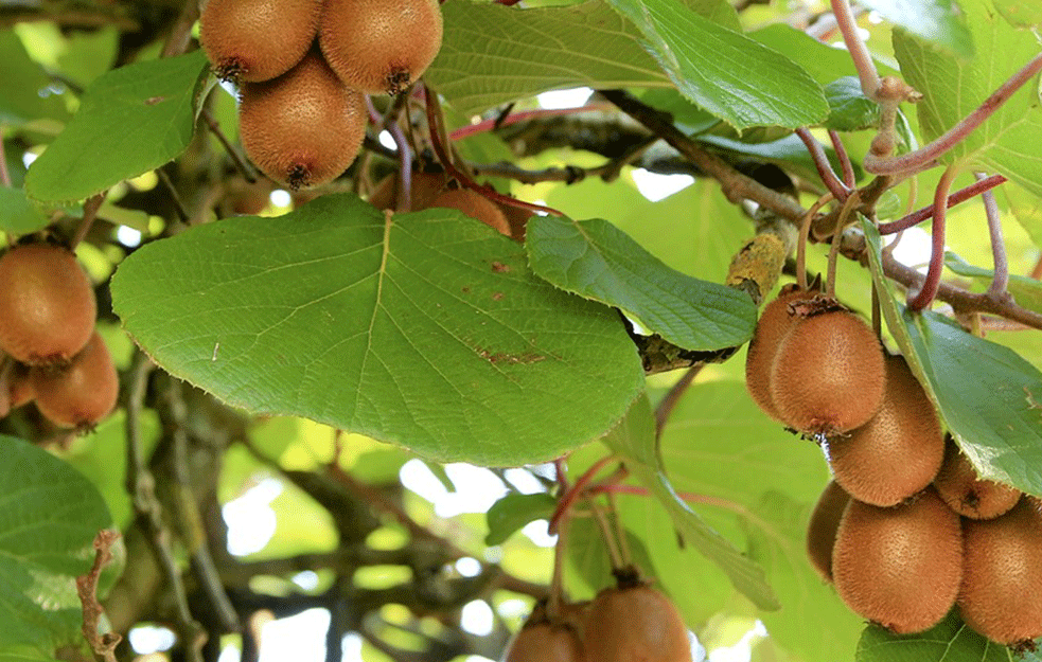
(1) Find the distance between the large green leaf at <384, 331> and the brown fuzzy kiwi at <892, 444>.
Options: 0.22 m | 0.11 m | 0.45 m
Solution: 0.22 m
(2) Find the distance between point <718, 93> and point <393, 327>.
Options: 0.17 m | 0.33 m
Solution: 0.17 m
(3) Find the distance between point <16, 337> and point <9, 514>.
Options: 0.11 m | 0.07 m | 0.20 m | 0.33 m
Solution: 0.11 m
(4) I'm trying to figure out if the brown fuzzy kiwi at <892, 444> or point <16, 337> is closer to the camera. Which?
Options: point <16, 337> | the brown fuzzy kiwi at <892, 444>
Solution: the brown fuzzy kiwi at <892, 444>
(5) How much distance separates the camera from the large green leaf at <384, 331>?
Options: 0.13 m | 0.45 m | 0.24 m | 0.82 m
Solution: 0.82 m
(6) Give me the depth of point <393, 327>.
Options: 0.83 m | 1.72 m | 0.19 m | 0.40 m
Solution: 0.83 m
